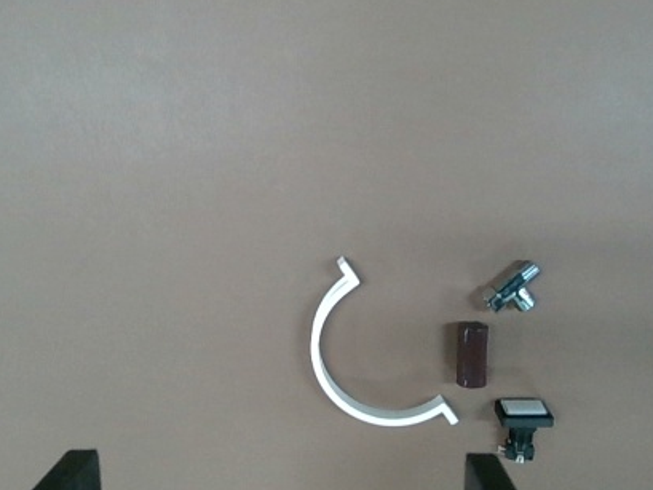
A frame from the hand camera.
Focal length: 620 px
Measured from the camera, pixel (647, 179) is 60.1 centimeters away.
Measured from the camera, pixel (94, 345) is 62.7 centimeters away.
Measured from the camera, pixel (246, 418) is 63.7 centimeters away.
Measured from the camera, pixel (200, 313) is 62.1 centimeters away.
